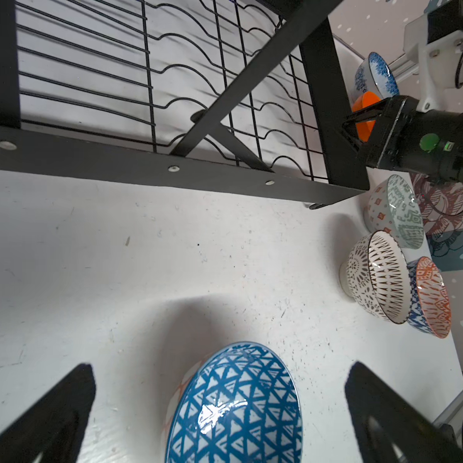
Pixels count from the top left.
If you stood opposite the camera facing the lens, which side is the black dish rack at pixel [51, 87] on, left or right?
Right.

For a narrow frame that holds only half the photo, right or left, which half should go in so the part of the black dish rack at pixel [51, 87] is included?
Left.

